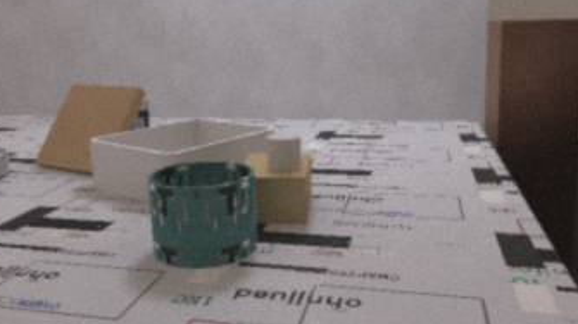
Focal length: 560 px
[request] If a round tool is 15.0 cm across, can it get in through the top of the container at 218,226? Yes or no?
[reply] No.
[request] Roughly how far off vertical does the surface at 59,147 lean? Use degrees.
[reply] Approximately 37°.
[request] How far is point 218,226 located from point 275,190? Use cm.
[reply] Approximately 10.8 cm.
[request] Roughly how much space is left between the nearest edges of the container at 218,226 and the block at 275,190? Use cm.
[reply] Approximately 1.8 cm.
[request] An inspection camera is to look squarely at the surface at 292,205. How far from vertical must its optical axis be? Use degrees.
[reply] Approximately 90°.
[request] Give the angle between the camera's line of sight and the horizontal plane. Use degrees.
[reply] Approximately 14°.
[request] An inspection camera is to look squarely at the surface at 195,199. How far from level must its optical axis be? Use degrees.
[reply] Approximately 0°.
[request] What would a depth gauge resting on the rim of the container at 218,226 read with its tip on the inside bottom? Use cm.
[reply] Approximately 6.3 cm.
